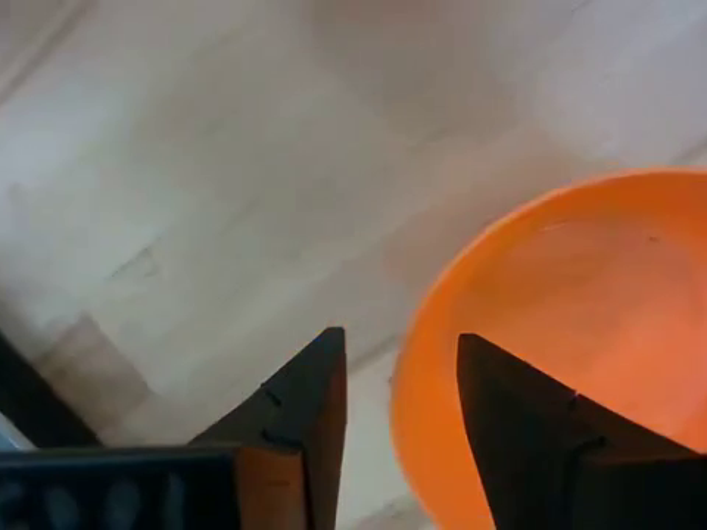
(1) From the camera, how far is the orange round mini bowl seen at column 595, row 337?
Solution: 0.160 m.
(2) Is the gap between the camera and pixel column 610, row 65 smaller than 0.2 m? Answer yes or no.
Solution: Yes.
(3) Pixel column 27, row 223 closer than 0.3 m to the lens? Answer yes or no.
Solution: Yes.
